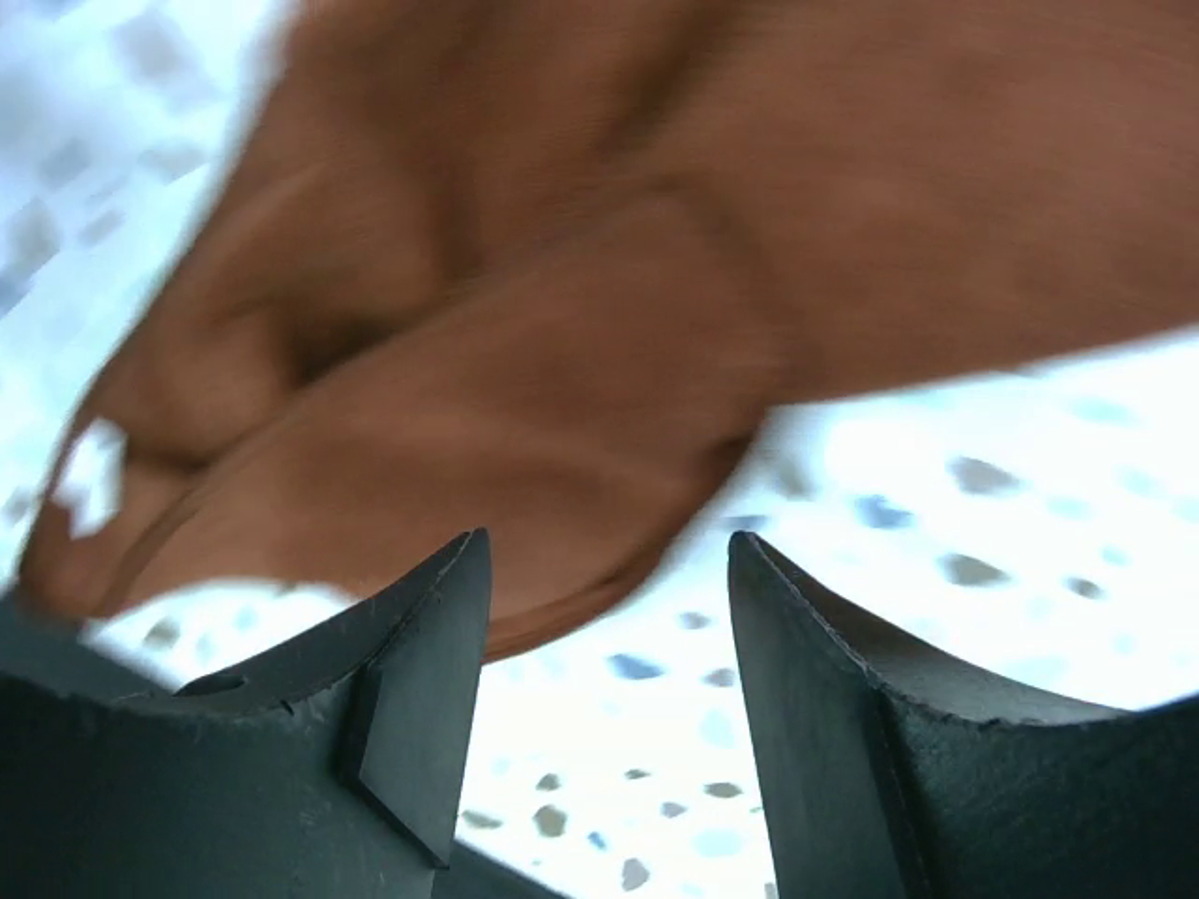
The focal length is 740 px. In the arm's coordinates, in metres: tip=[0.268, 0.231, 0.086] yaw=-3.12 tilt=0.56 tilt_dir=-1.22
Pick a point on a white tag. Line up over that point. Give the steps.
White tag: pixel (88, 482)
Spot straight below the gripper: (648, 462)
Gap right in the image ~ -0.198 m
Gap up in the image ~ -0.027 m
Image right, in the arm's axes = (cos(yaw), sin(yaw)) = (cos(-3.12), sin(-3.12)) = (-1.000, -0.022)
Image up, in the arm's axes = (-sin(yaw), cos(yaw)) = (0.022, -1.000)
Move = gap right * image right + gap up * image up = -0.198 * (-1.000, -0.022) + (-0.027) * (0.022, -1.000) = (0.197, 0.031) m
New position = tip + move = (0.268, 0.231) + (0.197, 0.031) = (0.465, 0.262) m
Distance to move = sqrt(0.197**2 + 0.031**2) = 0.199 m
Lined up to begin with (within 0.02 m)? 0.199 >= 0.02, so no
